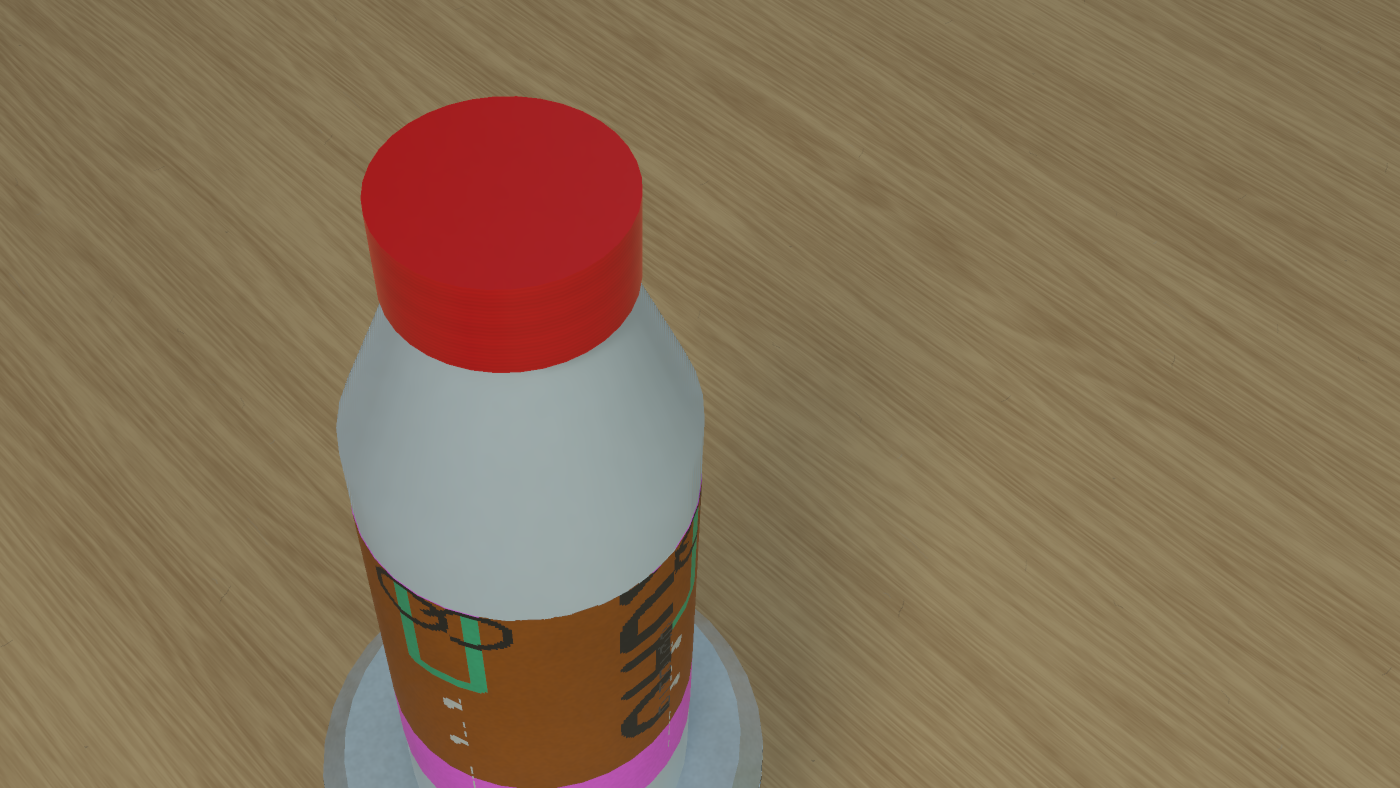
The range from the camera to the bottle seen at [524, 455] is 179 millimeters.
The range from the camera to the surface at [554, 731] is 218 millimeters.
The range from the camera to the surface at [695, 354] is 613 millimeters.
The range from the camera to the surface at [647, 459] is 188 millimeters.
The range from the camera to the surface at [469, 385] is 175 millimeters.
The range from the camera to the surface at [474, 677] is 208 millimeters.
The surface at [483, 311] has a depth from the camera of 164 millimeters.
